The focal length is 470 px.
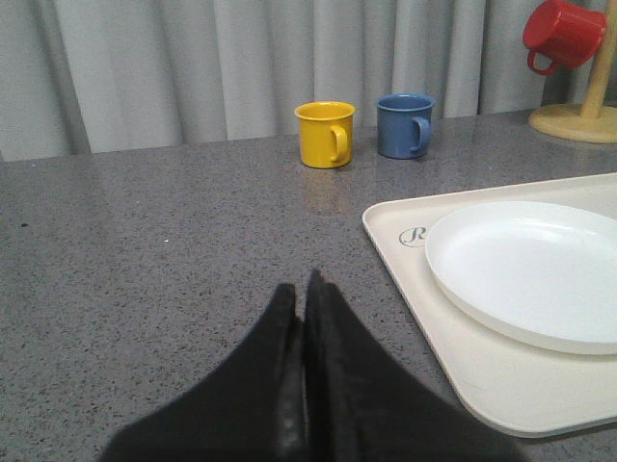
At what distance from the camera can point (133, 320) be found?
1.176 feet

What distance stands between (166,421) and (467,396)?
253 millimetres

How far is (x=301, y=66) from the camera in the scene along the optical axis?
701 mm

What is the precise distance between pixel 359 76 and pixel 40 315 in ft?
1.737

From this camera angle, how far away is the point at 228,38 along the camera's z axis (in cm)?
64.9

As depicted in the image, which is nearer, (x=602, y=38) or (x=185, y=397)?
(x=185, y=397)

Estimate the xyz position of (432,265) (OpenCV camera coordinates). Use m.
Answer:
(0.097, 0.044, 0.375)

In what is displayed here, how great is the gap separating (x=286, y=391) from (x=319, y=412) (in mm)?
14

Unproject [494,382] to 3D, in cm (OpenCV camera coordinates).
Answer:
(11.2, 10.5, 29.0)

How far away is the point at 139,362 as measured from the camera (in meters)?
0.320

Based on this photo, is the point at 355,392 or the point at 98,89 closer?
the point at 355,392

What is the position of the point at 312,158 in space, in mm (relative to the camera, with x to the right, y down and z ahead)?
(4, -66, 605)

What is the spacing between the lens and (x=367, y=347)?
86 mm

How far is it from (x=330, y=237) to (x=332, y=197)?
86 mm

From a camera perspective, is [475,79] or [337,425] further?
[475,79]

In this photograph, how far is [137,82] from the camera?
2.164 ft

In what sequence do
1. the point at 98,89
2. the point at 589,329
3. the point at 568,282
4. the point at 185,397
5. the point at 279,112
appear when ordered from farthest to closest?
the point at 279,112 > the point at 98,89 > the point at 568,282 > the point at 589,329 > the point at 185,397

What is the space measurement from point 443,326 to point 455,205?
18.6 cm

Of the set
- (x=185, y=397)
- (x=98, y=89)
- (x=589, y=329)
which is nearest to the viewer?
(x=185, y=397)

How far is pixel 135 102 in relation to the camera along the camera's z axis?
2.204ft

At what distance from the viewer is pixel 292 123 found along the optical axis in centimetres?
73.7

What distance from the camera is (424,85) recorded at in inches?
29.16

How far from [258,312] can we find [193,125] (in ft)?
1.426
